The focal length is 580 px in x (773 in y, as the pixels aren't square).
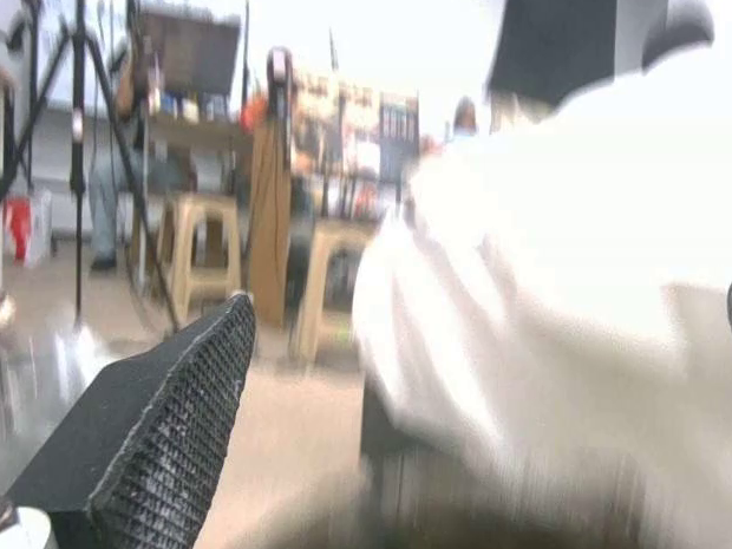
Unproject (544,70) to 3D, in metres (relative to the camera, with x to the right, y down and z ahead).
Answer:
(0.394, -0.337, 1.222)

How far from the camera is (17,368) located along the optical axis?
189.5 cm

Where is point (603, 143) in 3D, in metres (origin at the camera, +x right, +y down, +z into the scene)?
(0.177, -0.073, 0.407)

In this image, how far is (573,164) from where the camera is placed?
1.367 feet

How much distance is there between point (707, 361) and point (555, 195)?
0.148m

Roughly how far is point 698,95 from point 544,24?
2.921 ft

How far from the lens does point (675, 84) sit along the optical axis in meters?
0.413

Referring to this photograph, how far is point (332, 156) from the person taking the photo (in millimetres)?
2050

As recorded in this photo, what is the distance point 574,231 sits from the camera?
0.390 m

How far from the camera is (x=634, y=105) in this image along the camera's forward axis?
1.371ft

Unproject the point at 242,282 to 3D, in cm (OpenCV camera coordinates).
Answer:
(-53.6, 2.9, 264.7)

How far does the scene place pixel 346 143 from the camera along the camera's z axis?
206.3cm

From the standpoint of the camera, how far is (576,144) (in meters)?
0.424

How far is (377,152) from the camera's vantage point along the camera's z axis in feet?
6.847
